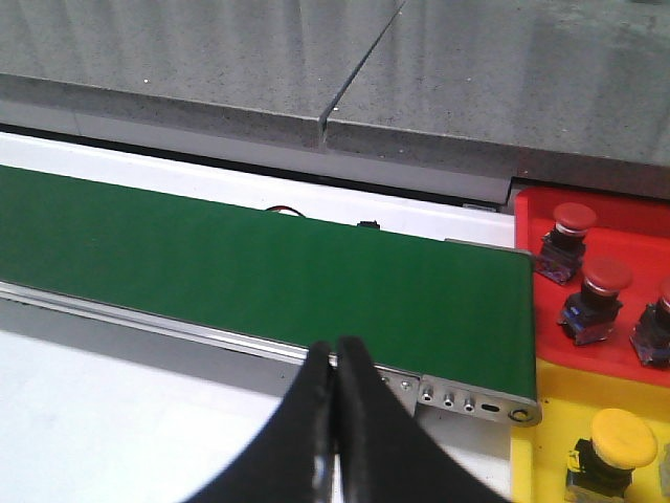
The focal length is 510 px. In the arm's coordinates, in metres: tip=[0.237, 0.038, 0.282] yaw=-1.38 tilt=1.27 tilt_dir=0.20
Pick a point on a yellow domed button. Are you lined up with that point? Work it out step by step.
Yellow domed button: at (624, 442)
Going straight down, the gripper lands: below the image
Offset right in the image ≈ 0.164 m
Offset up in the image ≈ 0.101 m
Image right, in the arm's axes = (cos(yaw), sin(yaw)) = (cos(-1.38), sin(-1.38)) = (0.190, -0.982)
Image up, in the arm's axes = (-sin(yaw), cos(yaw)) = (0.982, 0.190)
Move = offset right × image right + offset up × image up = 0.164 × (0.190, -0.982) + 0.101 × (0.982, 0.190) = (0.130, -0.142) m
Target = tip + move = (0.237, 0.038) + (0.130, -0.142) = (0.367, -0.104) m
Length of the move = √(0.130² + (-0.142)²) = 0.193 m
Lined up (within 0.02 m)? 0.193 ≥ 0.02, so no
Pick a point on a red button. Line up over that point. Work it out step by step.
Red button: at (573, 215)
Going straight down, the gripper lands: below the image
Offset right in the image ≈ 0.213 m
Offset up in the image ≈ 0.323 m
Image right, in the arm's axes = (cos(yaw), sin(yaw)) = (cos(-1.38), sin(-1.38)) = (0.190, -0.982)
Image up, in the arm's axes = (-sin(yaw), cos(yaw)) = (0.982, 0.190)
Move = offset right × image right + offset up × image up = 0.213 × (0.190, -0.982) + 0.323 × (0.982, 0.190) = (0.358, -0.148) m
Target = tip + move = (0.237, 0.038) + (0.358, -0.148) = (0.595, -0.110) m
Length of the move = √(0.358² + (-0.148)²) = 0.387 m
Already lined up (within 0.02 m)? 0.387 ≥ 0.02, so no
